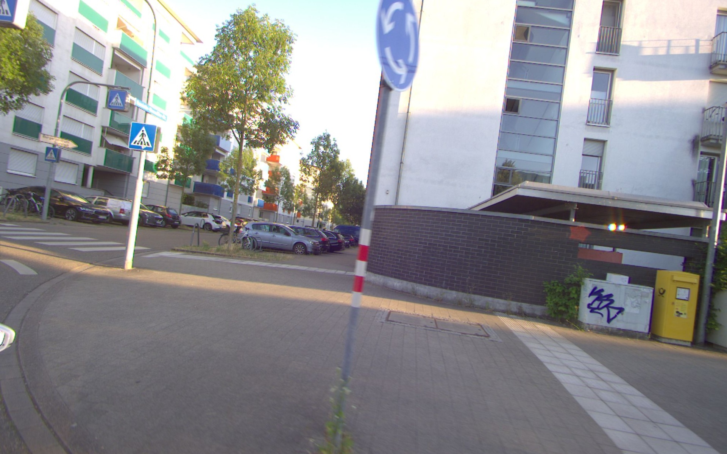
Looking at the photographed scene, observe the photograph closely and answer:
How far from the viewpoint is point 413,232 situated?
8.71 m

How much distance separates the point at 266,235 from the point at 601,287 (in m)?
14.7

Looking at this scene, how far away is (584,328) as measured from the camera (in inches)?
281

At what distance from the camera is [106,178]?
30658 millimetres

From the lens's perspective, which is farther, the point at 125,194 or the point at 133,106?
the point at 125,194

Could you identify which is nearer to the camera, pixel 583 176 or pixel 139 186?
pixel 583 176

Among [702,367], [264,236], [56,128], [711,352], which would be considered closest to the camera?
[702,367]

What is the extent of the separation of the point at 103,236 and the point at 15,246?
20.2ft

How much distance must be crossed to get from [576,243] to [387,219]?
4190 mm

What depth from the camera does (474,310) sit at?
7.71 meters

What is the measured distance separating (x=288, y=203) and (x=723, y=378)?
62305 millimetres

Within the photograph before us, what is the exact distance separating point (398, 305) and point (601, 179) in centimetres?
1196

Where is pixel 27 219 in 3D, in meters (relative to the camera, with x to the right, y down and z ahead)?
(-14.79, -0.75, 16.35)

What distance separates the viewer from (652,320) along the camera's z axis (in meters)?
7.21

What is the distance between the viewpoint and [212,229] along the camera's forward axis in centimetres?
3160

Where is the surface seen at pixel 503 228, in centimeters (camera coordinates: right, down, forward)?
(287, -18, 777)

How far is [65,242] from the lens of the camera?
1213cm

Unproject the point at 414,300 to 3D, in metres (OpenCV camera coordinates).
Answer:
(1.06, 1.33, 8.12)

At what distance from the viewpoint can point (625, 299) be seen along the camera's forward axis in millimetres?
7047

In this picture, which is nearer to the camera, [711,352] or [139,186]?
[711,352]

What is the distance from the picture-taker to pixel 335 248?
23.2m

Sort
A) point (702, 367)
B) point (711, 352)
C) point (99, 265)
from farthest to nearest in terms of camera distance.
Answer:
point (99, 265)
point (711, 352)
point (702, 367)

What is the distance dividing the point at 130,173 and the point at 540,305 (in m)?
32.7
